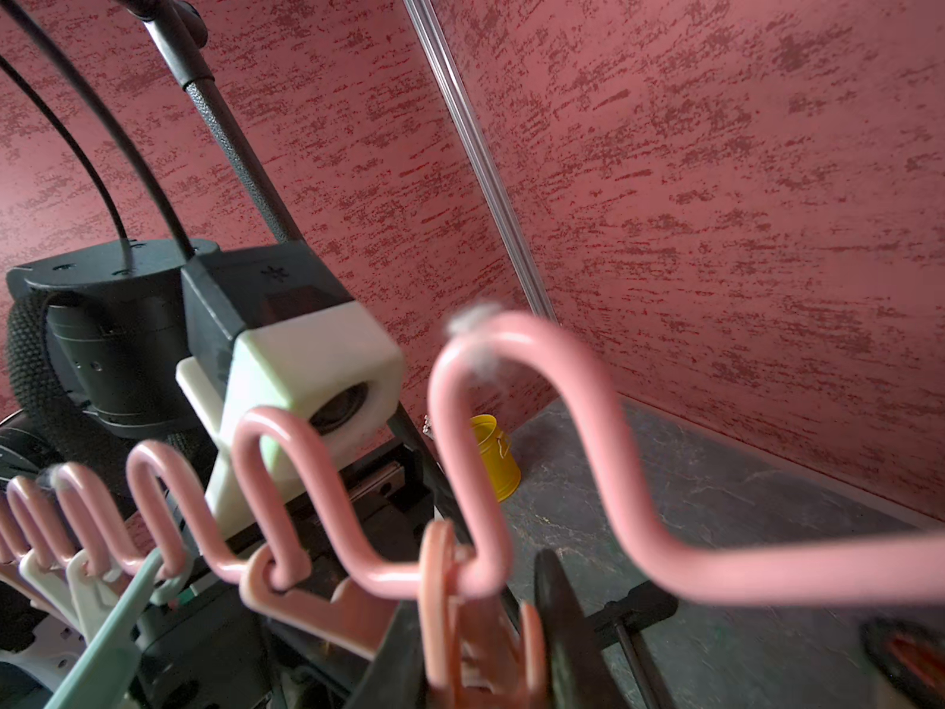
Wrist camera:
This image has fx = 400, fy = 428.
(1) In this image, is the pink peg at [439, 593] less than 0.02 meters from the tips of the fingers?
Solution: No
